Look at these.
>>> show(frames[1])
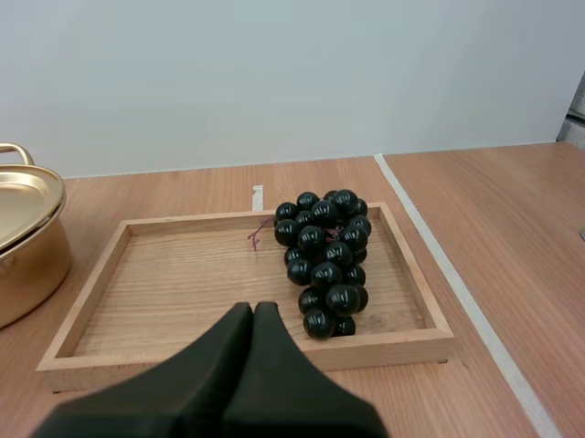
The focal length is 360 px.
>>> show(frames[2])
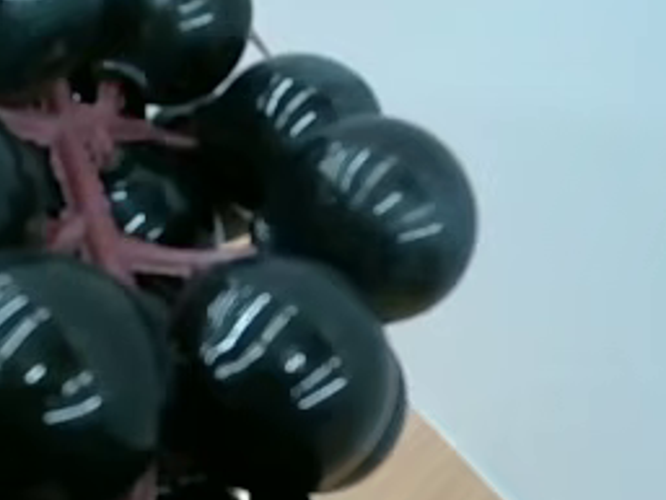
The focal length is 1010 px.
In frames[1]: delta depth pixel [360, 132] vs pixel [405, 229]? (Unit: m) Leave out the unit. 0.116
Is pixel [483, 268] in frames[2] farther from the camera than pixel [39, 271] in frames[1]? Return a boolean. true
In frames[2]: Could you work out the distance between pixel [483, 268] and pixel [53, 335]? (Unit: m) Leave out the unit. 0.299
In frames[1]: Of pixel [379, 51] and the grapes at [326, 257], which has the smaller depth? grapes at [326, 257]
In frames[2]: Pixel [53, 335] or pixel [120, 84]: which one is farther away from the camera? pixel [120, 84]
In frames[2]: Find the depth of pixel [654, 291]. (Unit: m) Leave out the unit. 0.333
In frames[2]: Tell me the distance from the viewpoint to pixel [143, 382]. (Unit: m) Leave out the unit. 0.086
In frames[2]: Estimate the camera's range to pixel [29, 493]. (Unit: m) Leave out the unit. 0.081
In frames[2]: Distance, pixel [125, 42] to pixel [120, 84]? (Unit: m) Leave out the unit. 0.005
